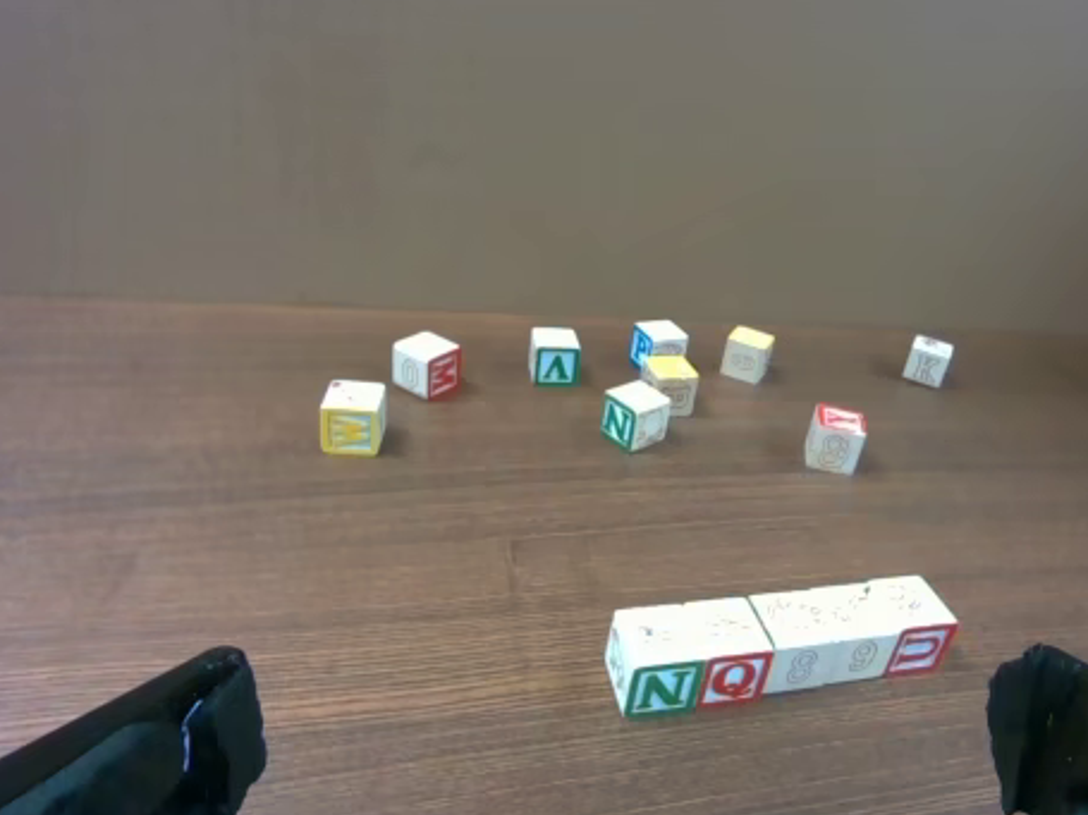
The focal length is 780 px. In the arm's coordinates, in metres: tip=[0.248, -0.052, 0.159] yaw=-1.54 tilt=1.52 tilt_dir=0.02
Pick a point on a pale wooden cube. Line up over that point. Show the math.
Pale wooden cube: at (673, 378)
Where the gripper would land: below the image
Offset right in the image: about 0.044 m
Offset up in the image: about 0.383 m
Image right, in the arm's axes = (cos(yaw), sin(yaw)) = (cos(-1.54), sin(-1.54)) = (0.031, -1.000)
Image up, in the arm's axes = (-sin(yaw), cos(yaw)) = (1.000, 0.031)
Move = offset right * image right + offset up * image up = 0.044 * (0.031, -1.000) + 0.383 * (1.000, 0.031) = (0.384, -0.032) m
New position = tip + move = (0.248, -0.052) + (0.384, -0.032) = (0.632, -0.084) m
Distance to move = sqrt(0.384^2 + (-0.032)^2) = 0.385 m
Lined up before moving (within 0.02 m)? 0.385 >= 0.02, so no
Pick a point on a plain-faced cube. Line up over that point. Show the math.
Plain-faced cube: at (429, 354)
Where the gripper would land: below the image
Offset right in the image: about -0.109 m
Offset up in the image: about 0.370 m
Image right, in the arm's axes = (cos(yaw), sin(yaw)) = (cos(-1.54), sin(-1.54)) = (0.031, -1.000)
Image up, in the arm's axes = (-sin(yaw), cos(yaw)) = (1.000, 0.031)
Move = offset right * image right + offset up * image up = -0.109 * (0.031, -1.000) + 0.370 * (1.000, 0.031) = (0.367, 0.120) m
New position = tip + move = (0.248, -0.052) + (0.367, 0.120) = (0.615, 0.068) m
Distance to move = sqrt(0.367^2 + 0.120^2) = 0.386 m
Lined up before moving (within 0.02 m)? 0.386 >= 0.02, so no
